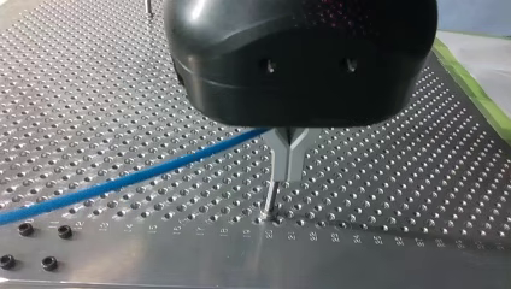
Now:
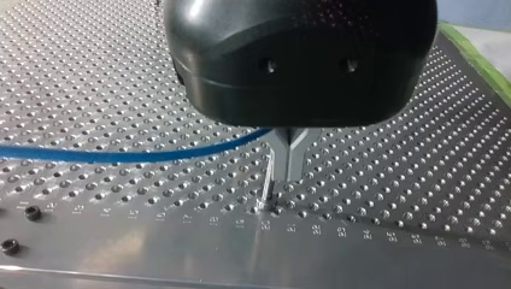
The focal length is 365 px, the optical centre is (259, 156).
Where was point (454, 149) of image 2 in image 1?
[432, 157]
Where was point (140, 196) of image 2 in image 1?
[157, 212]
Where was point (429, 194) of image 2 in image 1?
[410, 200]
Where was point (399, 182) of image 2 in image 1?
[383, 189]
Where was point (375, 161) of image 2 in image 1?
[362, 171]
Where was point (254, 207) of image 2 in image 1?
[258, 218]
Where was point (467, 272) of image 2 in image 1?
[442, 269]
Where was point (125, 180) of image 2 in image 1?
[142, 196]
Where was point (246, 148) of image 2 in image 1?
[247, 162]
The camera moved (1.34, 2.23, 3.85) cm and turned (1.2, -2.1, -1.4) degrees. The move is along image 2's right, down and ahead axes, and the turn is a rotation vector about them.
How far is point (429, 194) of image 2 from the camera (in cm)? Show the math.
Match in image 1: (410, 200)
Lens distortion: small
Corrected for the turn = (410, 200) rotated by (-1.2, 2.1, 1.4) degrees = (425, 212)
Shift in y = 212 - 194 = 18 px
Pixels from centre = 212 - 156 = 56 px
Depth = (focal length * move down - pixels from centre * move ahead) / shift = (365 * 2.23 - 56 * 3.85) / 18 = (813.95 - 215.6) / 18 = 598.35 / 18 = 33.2 cm
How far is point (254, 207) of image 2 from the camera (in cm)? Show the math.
Match in image 1: (258, 218)
Lens distortion: small
Corrected for the turn = (258, 218) rotated by (-1.2, 2.1, 1.4) degrees = (270, 226)
Shift in y = 226 - 207 = 19 px
Pixels from centre = 226 - 156 = 70 px
Depth = (focal length * move down - pixels from centre * move ahead) / shift = (365 * 2.23 - 70 * 3.85) / 19 = (813.95 - 269.5) / 19 = 544.45 / 19 = 28.7 cm
